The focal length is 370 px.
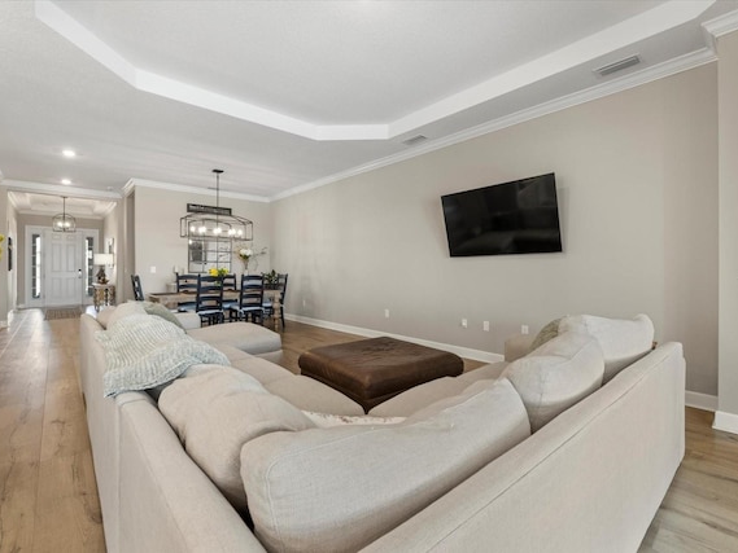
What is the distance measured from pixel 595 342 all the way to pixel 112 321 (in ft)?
8.05

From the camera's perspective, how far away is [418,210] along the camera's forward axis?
5.05m

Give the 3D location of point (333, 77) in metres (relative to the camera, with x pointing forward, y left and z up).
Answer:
(3.51, 0.33, 1.87)

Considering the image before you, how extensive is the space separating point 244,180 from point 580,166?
5.50 metres

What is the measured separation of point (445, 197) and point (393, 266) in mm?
1370

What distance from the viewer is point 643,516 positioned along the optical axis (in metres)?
1.40

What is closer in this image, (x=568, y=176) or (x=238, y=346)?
(x=238, y=346)

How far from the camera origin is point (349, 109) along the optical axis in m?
4.22

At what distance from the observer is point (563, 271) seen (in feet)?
11.9

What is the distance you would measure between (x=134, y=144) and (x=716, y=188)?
614 centimetres

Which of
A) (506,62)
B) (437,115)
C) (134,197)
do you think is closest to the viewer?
(506,62)

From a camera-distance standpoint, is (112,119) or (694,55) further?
(112,119)

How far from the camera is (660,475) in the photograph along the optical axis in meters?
1.60

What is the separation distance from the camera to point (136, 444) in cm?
89

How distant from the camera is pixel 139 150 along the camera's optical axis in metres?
5.16

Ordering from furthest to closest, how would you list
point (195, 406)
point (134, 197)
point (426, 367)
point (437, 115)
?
point (134, 197) > point (437, 115) > point (426, 367) > point (195, 406)

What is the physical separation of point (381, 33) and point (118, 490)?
3.15 meters

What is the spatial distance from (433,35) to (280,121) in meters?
2.14

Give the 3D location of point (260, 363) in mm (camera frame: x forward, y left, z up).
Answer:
(2427, 703, -562)

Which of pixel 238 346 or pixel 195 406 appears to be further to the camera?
pixel 238 346

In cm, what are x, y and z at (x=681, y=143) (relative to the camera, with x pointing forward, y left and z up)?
(297, -251, 107)

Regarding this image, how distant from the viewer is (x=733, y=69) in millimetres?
2484

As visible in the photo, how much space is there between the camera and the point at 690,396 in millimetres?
2946
